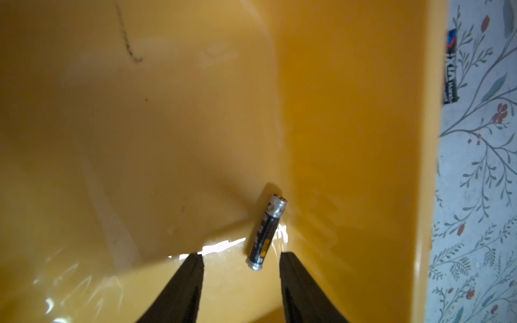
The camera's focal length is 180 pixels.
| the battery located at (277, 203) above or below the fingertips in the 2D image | above |
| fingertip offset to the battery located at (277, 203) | 0.7 in right / 0.9 in up / 0.6 in forward |
